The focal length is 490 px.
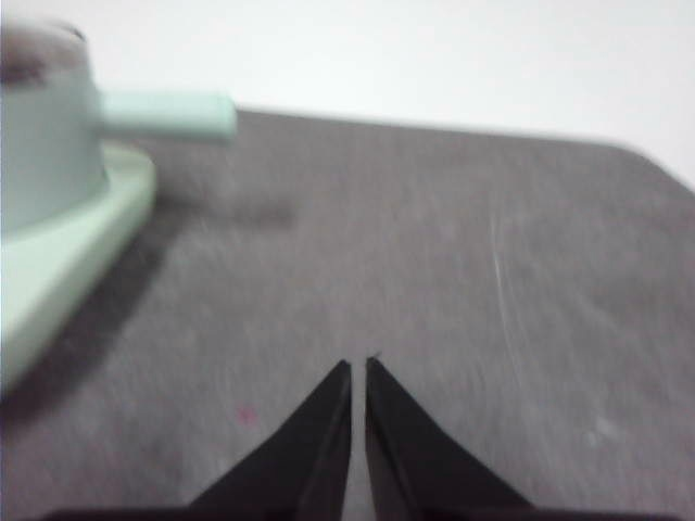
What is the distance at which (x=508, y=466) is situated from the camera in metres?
0.245

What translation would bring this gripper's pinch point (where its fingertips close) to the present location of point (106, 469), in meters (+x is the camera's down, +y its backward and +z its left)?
(0.065, -0.097, 0.113)

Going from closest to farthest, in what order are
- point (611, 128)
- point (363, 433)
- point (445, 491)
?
1. point (445, 491)
2. point (363, 433)
3. point (611, 128)

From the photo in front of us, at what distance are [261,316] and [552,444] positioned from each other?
18.5cm

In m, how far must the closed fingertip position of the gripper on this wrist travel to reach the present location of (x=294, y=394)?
0.155

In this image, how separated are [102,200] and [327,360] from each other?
17.5 cm

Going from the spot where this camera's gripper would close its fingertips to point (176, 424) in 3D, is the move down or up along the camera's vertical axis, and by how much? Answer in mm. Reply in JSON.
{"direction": "down", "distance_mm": 53}

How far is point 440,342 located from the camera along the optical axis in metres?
0.316

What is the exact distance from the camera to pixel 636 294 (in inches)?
15.27

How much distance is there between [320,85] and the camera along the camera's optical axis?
2.244 feet

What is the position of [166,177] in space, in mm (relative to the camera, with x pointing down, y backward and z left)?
(-78, -473, 182)

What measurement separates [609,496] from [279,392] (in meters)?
0.172

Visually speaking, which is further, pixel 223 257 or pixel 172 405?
pixel 223 257

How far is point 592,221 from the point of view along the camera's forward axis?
0.491 m

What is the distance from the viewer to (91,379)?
26.1cm

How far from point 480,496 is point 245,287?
29.0cm

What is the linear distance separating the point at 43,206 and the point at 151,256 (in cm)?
9.4

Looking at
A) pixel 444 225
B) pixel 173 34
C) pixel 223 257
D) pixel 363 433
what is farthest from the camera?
pixel 173 34

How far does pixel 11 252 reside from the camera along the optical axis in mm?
254

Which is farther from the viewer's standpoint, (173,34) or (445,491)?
(173,34)

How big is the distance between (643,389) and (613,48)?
21.18 inches

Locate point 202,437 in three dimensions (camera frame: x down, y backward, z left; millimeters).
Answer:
(87, -239, 75)

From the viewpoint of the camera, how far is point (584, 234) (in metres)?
0.466

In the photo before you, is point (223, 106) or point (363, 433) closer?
point (363, 433)

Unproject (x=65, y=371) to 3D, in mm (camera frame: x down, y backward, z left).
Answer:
(60, -262, 155)

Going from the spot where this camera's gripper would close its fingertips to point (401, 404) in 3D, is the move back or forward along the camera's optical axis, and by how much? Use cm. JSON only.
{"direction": "back", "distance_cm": 2.7}

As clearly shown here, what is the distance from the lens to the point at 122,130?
30.4cm
